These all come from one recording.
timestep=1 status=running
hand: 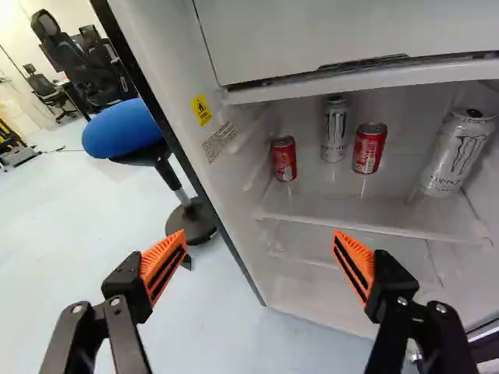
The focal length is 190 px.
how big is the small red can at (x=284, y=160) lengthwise 108 mm
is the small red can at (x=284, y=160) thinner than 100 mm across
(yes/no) yes
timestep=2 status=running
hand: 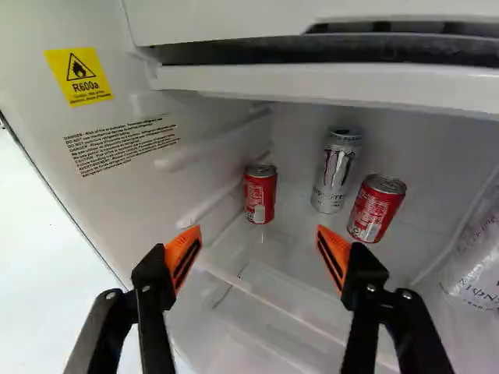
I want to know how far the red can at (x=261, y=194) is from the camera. 305 mm
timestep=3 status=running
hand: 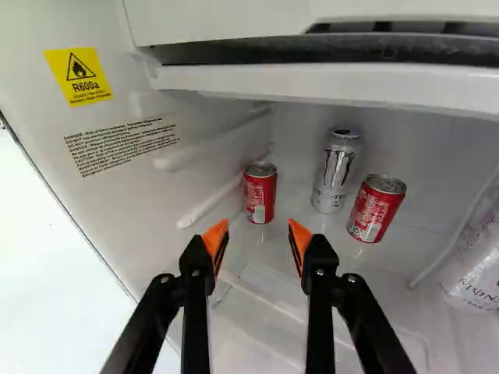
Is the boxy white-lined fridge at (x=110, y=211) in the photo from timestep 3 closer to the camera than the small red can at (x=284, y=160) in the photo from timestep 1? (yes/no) yes
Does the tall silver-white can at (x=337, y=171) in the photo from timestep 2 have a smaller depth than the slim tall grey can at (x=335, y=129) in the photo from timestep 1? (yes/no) yes
